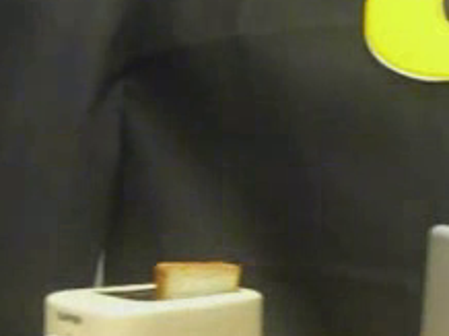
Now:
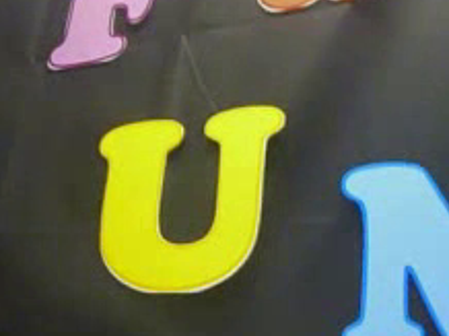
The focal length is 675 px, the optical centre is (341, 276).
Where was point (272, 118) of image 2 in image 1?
out of view
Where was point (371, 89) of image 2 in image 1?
out of view
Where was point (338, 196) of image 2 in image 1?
out of view
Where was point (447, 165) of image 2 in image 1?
out of view
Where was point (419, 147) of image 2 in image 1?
out of view
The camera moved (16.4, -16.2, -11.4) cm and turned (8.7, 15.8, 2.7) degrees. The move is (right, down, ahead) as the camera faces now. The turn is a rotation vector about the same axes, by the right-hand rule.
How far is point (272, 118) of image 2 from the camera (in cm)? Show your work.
Match in image 1: out of view, so can't triangulate
Estimated depth ≈ 98.0 cm
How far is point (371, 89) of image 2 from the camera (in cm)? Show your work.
Match in image 1: out of view, so can't triangulate
Estimated depth ≈ 96.4 cm
